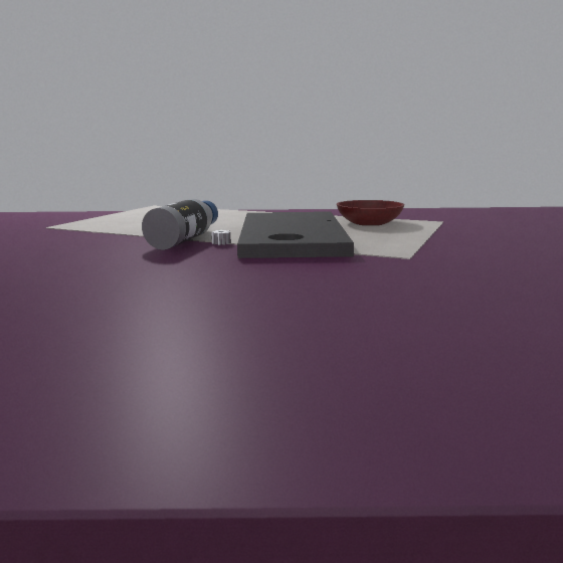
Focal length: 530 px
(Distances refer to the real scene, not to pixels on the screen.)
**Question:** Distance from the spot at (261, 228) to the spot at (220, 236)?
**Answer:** around 4.6 cm

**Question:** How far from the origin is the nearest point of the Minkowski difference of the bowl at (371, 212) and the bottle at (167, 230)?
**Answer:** around 15.1 cm

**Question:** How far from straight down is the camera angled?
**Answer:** around 74°

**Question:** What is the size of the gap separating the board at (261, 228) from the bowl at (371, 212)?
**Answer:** around 0.9 cm

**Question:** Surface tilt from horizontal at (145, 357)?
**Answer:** around 0°

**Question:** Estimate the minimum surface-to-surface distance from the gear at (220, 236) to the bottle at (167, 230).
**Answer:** around 1.6 cm

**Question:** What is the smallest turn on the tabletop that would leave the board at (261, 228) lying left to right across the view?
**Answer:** around 89°

